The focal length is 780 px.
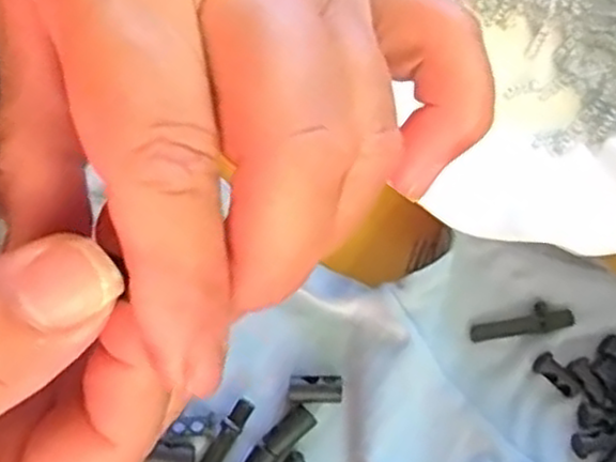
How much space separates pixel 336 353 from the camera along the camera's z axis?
0.877 ft

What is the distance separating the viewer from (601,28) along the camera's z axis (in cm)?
29.5

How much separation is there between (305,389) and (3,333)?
0.143 m

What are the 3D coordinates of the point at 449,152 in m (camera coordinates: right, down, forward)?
(0.029, -0.016, 0.158)

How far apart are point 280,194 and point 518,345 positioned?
0.171 m

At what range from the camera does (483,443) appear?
0.263 meters

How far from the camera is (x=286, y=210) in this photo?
0.128 metres

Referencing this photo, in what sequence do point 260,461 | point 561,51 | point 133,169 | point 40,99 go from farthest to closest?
1. point 561,51
2. point 260,461
3. point 40,99
4. point 133,169

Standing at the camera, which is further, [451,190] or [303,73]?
[451,190]

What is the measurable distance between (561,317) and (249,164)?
18.0cm

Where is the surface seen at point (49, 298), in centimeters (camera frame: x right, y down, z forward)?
(-4.4, 1.2, 13.4)

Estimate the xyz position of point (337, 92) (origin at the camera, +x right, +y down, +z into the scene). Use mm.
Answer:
(5, -24, 136)

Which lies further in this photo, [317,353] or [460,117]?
[317,353]

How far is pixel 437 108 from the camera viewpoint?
6.11 inches

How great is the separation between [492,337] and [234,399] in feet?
0.302

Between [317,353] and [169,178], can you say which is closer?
[169,178]

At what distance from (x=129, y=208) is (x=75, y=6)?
1.37 inches

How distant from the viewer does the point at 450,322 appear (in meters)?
0.273

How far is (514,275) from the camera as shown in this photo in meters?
0.276

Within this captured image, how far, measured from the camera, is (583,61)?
0.295 metres

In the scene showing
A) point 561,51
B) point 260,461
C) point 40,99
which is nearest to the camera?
point 40,99

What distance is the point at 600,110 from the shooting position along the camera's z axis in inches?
11.32

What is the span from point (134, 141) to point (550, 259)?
0.188 m
